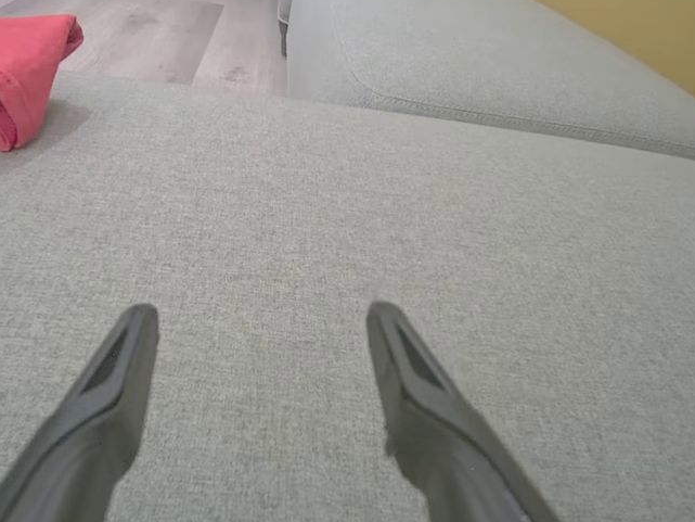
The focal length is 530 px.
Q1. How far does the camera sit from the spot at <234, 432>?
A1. That's 6.9 in.

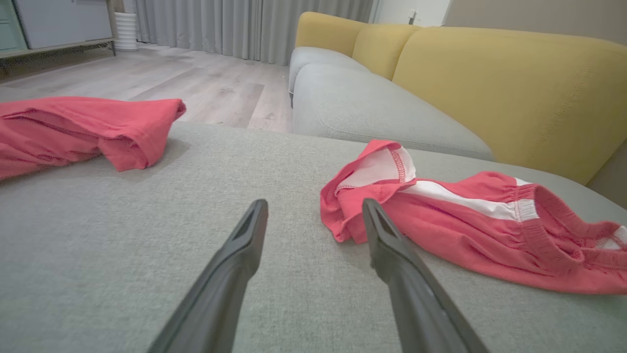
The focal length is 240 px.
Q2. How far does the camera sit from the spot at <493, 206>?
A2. That's 8.9 in.

